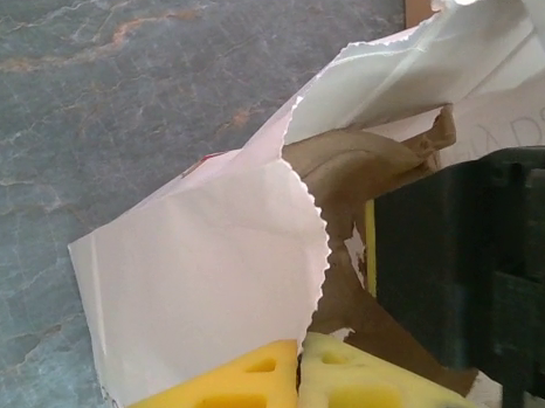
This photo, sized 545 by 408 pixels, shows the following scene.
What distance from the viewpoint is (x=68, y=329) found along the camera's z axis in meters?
0.305

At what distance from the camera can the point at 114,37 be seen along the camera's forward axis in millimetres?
359

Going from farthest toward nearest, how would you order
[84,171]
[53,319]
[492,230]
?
[84,171] → [53,319] → [492,230]

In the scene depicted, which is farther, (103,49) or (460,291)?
(103,49)

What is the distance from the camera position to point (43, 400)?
0.959 feet

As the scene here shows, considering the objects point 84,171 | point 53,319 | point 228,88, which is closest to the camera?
point 53,319

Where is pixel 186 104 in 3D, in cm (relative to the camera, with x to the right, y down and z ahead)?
(-6.9, -8.0, 37.3)

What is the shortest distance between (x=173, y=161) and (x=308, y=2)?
0.222 m

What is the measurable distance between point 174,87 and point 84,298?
0.573 feet

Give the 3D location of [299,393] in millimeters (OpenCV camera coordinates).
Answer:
(4, 28, 69)

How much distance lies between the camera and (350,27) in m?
0.470

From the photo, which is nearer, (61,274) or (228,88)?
(61,274)

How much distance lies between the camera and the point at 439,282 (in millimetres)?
122

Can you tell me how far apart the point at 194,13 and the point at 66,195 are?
0.189 m

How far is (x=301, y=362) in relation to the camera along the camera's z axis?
0.260 feet

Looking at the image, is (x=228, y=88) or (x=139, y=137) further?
(x=228, y=88)

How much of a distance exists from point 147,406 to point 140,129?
0.309m

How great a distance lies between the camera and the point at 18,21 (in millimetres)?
331

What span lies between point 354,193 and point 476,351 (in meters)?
0.075

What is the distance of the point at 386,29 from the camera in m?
0.493

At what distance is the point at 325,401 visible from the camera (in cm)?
6.7

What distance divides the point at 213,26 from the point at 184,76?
59mm

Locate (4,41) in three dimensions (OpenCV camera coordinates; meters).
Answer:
(-0.186, -0.113, 0.325)
